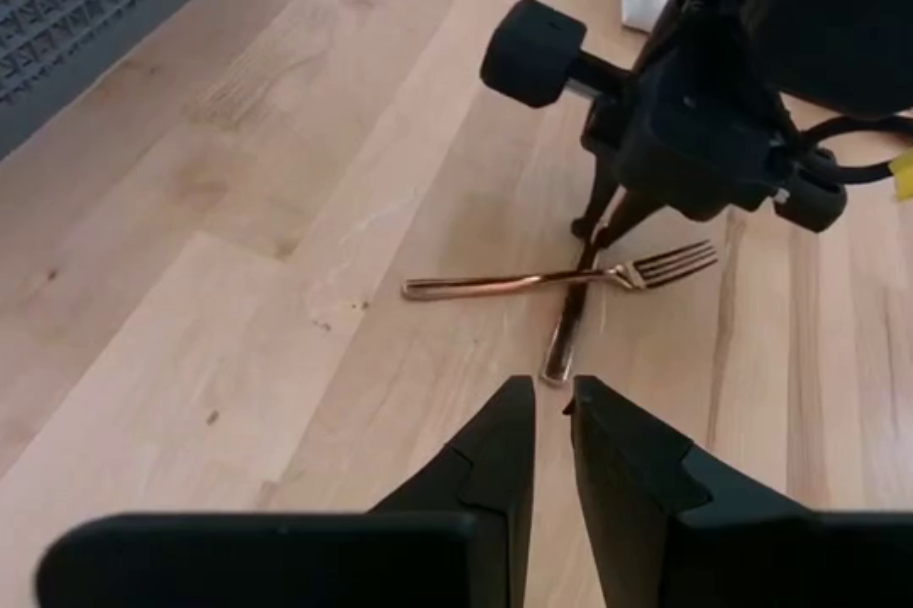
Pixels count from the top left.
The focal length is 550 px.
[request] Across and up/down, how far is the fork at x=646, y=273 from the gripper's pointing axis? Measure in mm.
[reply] right by 74 mm, down by 37 mm
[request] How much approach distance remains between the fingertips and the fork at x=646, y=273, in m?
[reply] around 0.225 m
